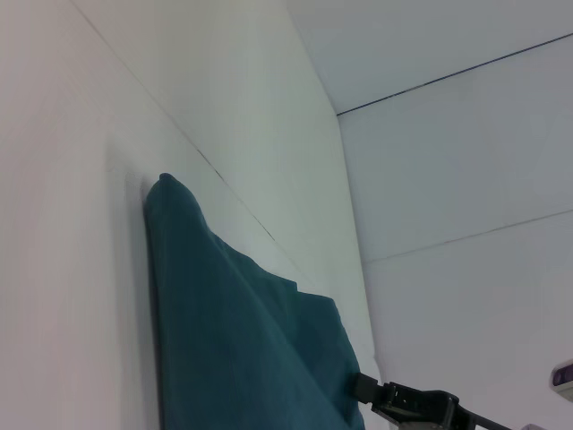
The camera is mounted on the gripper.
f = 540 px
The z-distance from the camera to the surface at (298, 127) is 0.860 m.
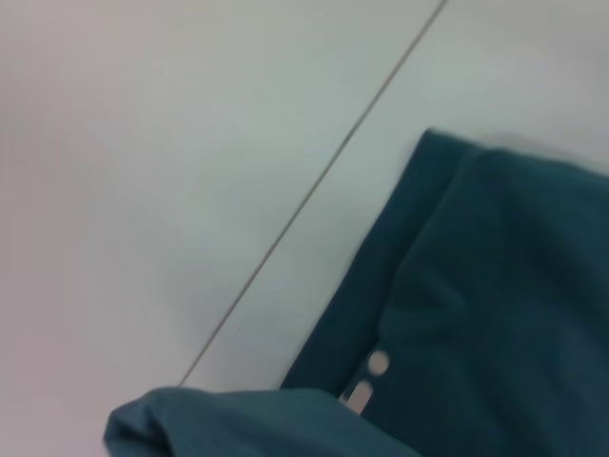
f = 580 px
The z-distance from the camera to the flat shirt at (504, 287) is 0.385 m.
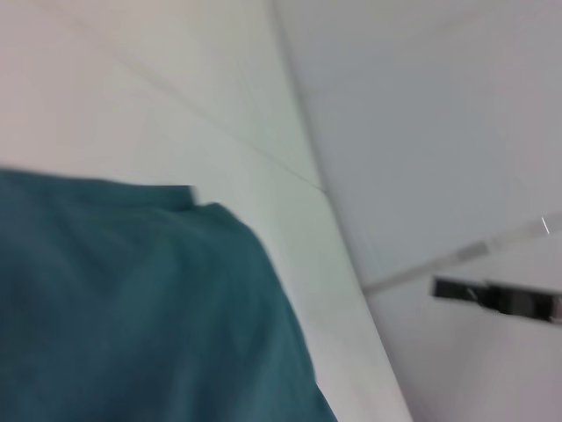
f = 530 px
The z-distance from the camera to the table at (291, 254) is 0.618 m.
